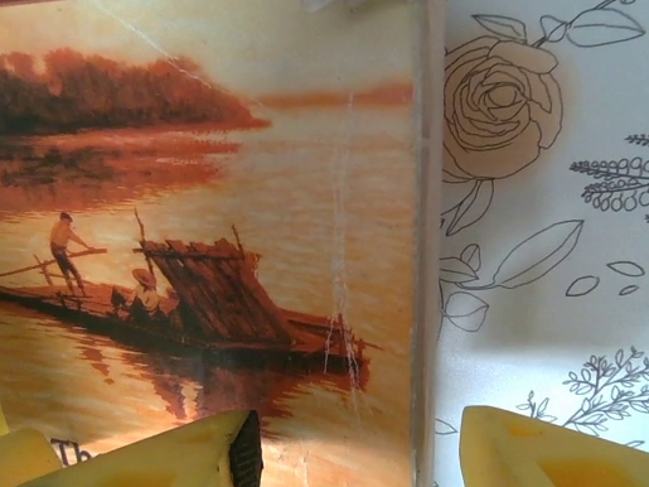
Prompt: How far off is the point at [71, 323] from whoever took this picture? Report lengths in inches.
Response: That's 4.2 in.

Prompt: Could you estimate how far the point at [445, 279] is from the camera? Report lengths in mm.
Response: Close to 103 mm.

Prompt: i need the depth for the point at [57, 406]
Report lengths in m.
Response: Close to 0.118 m.

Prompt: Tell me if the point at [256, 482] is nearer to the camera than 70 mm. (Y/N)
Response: N.

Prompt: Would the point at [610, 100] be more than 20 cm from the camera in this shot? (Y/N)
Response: N.

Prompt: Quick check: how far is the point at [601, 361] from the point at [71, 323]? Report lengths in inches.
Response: About 4.4 in, straight-line.

